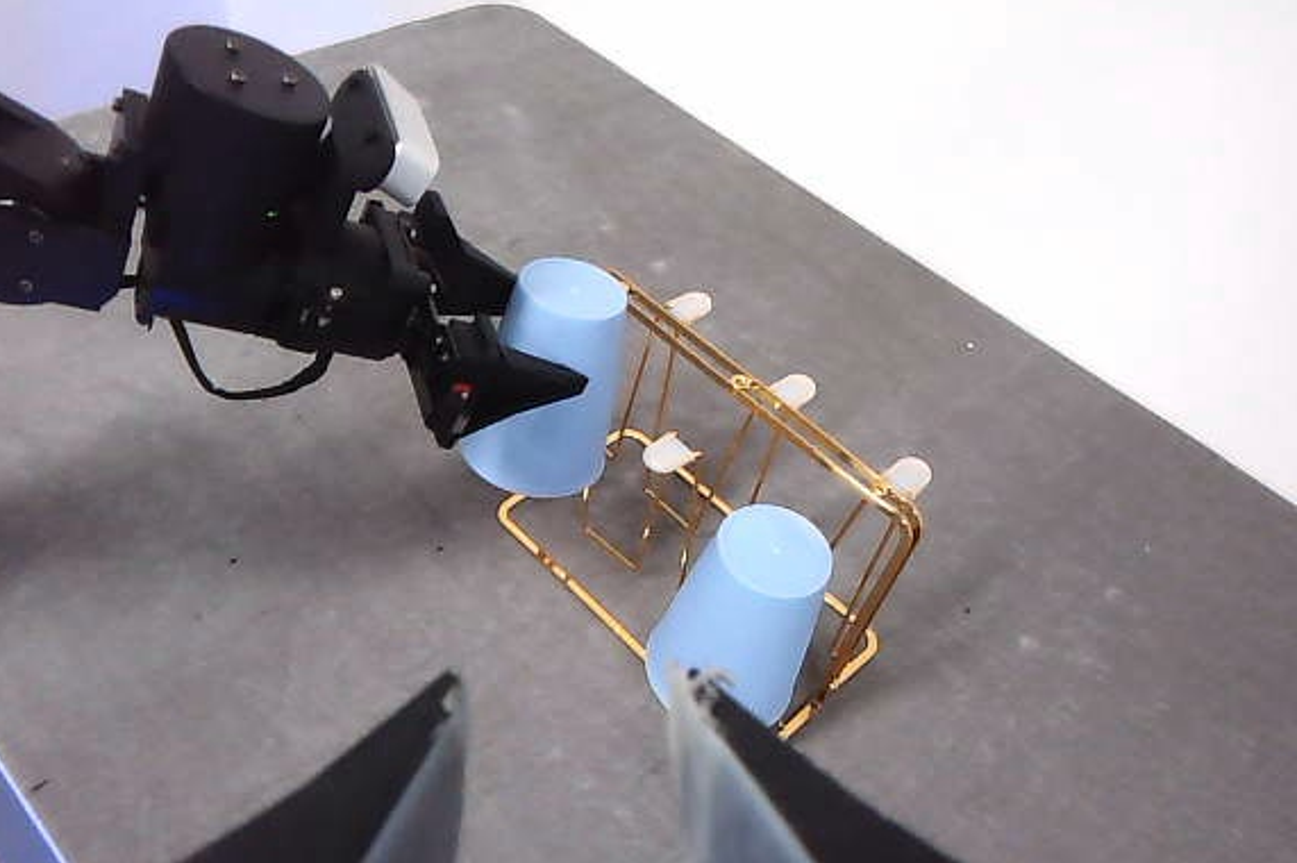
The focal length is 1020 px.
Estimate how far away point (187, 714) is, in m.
0.543
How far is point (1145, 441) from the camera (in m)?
0.781
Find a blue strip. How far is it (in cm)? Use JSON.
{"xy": [28, 855], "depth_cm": 49.1}
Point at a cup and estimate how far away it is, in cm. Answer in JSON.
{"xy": [566, 307], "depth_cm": 47.0}
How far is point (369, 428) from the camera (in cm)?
68.9
